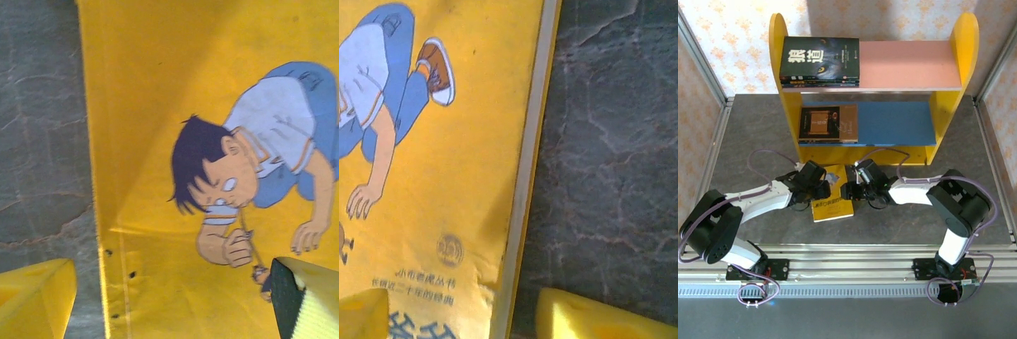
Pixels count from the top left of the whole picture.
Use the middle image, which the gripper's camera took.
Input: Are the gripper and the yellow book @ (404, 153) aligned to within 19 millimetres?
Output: no
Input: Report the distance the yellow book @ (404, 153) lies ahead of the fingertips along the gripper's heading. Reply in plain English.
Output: 34 millimetres ahead.
